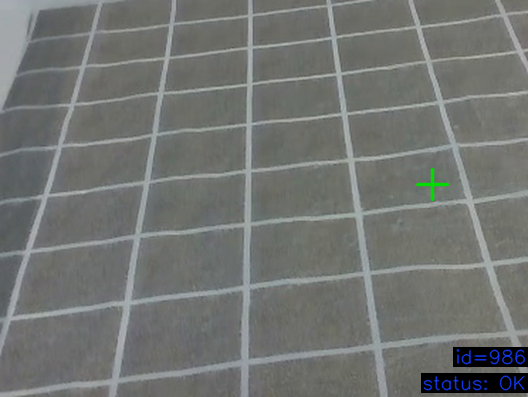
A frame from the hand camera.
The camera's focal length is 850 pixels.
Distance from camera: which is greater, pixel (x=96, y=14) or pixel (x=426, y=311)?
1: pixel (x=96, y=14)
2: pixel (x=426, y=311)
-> 1
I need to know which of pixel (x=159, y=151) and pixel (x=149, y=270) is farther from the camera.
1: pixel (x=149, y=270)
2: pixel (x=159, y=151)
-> 2
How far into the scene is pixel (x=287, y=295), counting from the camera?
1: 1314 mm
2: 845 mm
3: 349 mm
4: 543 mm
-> 3
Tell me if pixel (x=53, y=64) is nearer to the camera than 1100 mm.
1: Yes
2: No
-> 1
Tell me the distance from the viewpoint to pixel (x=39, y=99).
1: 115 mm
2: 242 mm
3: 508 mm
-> 3
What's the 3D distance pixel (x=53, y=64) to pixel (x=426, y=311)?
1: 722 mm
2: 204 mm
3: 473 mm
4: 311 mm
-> 4
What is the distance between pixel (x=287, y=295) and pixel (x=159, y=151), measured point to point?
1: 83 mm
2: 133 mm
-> 2
